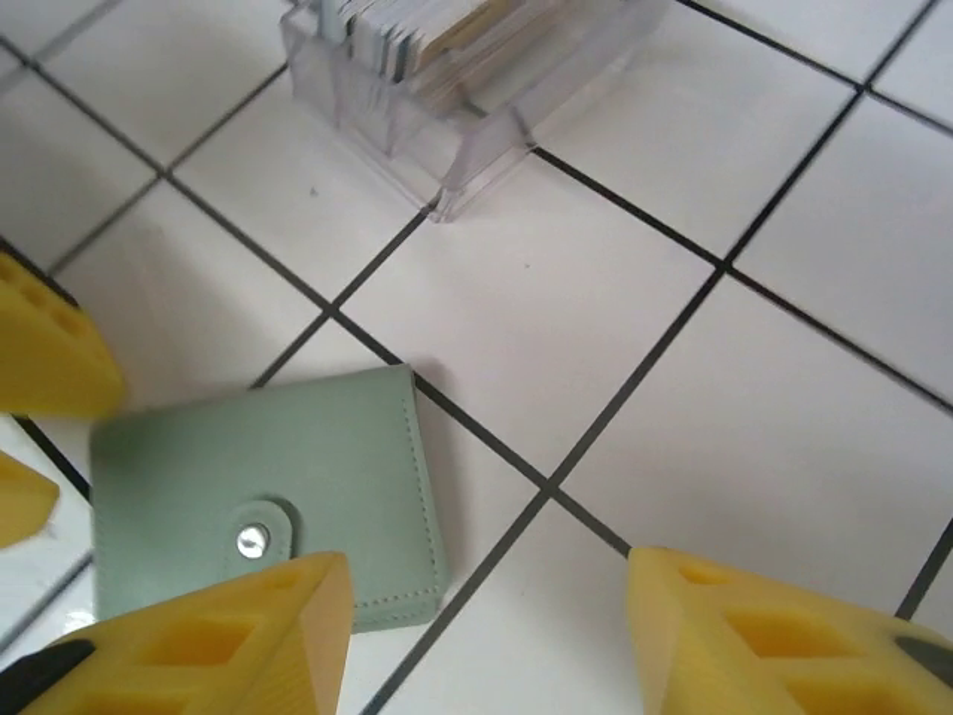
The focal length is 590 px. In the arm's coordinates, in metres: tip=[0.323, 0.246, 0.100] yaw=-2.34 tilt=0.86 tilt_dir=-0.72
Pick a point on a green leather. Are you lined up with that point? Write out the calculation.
Green leather: pixel (316, 461)
Where the gripper would land, going straight down: (507, 594)
Gap right in the image ~ -0.058 m
Gap up in the image ~ 0.040 m
Image right, in the arm's axes = (cos(yaw), sin(yaw)) = (cos(-2.34), sin(-2.34)) = (-0.696, -0.718)
Image up, in the arm's axes = (-sin(yaw), cos(yaw)) = (0.718, -0.696)
Move = gap right * image right + gap up * image up = -0.058 * (-0.696, -0.718) + 0.040 * (0.718, -0.696) = (0.069, 0.014) m
Target = tip + move = (0.323, 0.246) + (0.069, 0.014) = (0.392, 0.260) m
Distance to move = sqrt(0.069**2 + 0.014**2) = 0.070 m
Lined up (within 0.02 m)? 0.070 >= 0.02, so no
